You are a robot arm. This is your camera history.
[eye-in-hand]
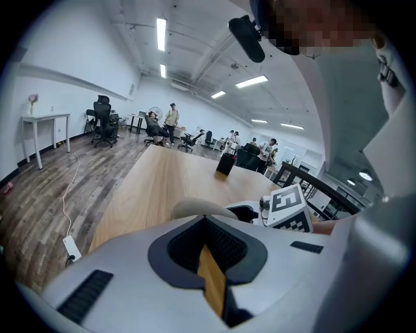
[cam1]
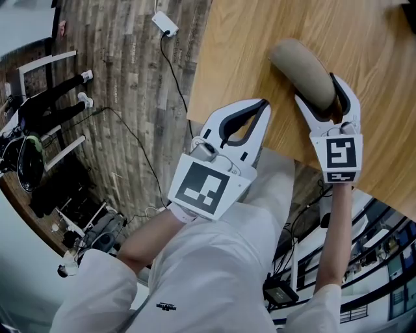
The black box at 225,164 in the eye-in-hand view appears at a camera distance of sixty-one centimetres.
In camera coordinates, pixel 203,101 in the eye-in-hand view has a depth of five hundred fifty-eight centimetres.
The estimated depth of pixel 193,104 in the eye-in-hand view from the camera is five hundred forty-eight centimetres.
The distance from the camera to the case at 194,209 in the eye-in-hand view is twenty centimetres.
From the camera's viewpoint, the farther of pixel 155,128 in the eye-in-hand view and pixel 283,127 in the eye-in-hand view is pixel 283,127 in the eye-in-hand view.
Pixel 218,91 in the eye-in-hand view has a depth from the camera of five hundred eleven centimetres.
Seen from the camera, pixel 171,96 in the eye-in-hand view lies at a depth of four hundred eighty-five centimetres.
